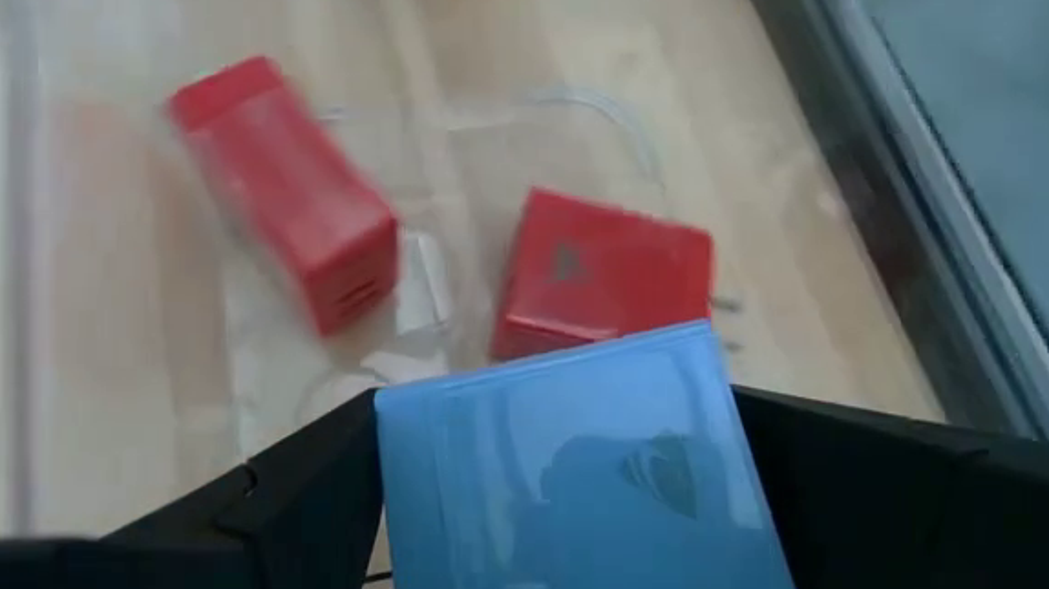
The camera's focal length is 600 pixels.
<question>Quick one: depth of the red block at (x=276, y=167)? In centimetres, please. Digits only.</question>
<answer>13.4</answer>
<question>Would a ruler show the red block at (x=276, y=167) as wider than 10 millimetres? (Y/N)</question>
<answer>Y</answer>
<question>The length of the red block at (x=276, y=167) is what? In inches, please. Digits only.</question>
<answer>2.7</answer>
